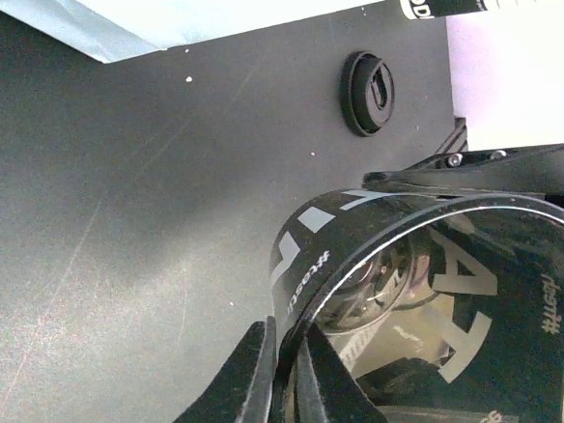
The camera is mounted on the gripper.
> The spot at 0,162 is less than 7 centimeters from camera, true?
No
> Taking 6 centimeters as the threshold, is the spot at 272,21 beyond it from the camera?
Yes
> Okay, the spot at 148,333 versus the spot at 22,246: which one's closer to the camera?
spot at 22,246
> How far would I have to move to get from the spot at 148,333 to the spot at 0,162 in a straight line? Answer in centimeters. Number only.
12.7
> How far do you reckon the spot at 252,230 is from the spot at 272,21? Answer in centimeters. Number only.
18.5
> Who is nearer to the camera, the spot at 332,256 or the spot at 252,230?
spot at 332,256
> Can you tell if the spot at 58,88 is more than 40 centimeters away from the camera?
No
